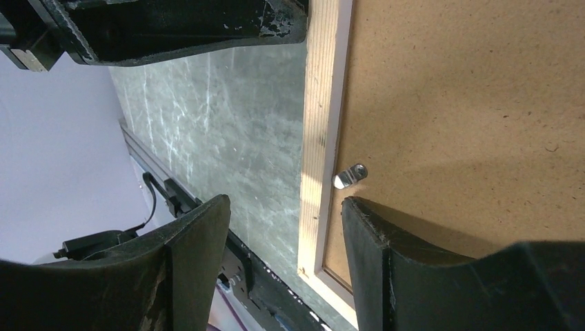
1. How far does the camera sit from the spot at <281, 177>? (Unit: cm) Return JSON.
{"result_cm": 21.2}
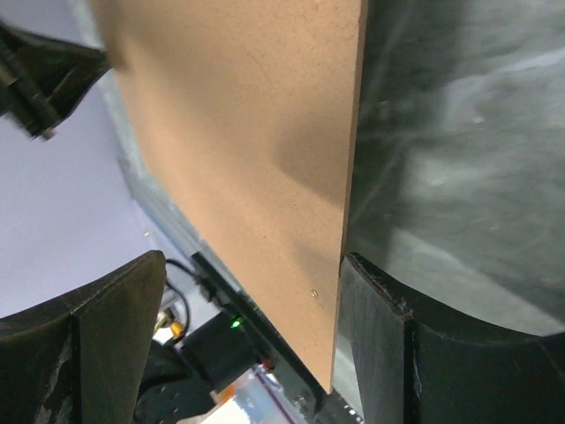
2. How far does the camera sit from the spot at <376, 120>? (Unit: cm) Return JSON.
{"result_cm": 13.8}
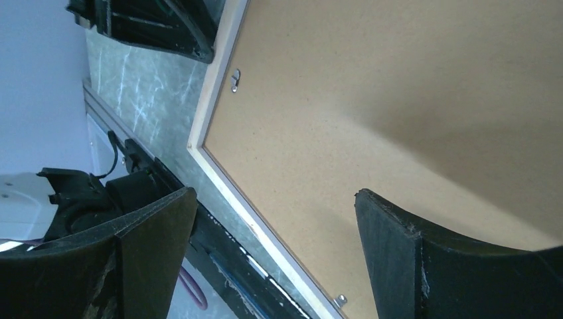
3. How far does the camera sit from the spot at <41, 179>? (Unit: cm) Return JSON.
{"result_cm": 32.7}
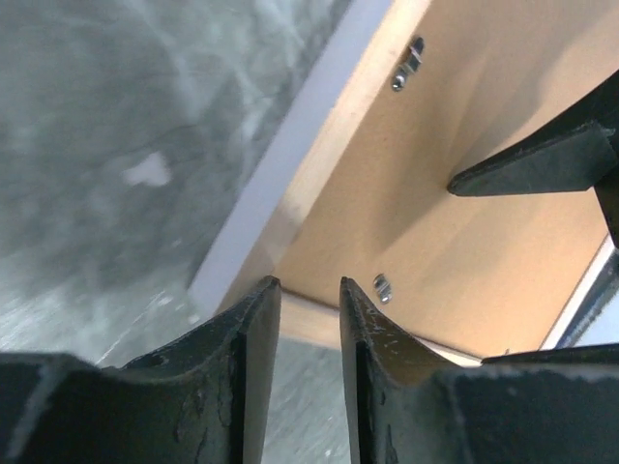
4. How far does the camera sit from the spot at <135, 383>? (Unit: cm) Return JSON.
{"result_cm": 4.2}
